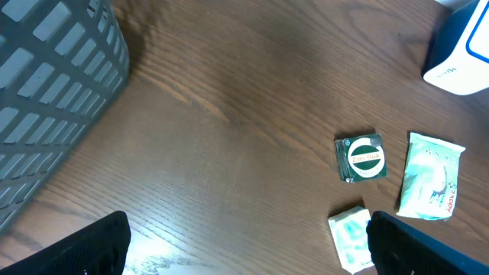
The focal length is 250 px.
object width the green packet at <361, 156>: 2.6 in
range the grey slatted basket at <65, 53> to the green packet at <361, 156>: 13.7 in
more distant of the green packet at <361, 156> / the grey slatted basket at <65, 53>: the green packet
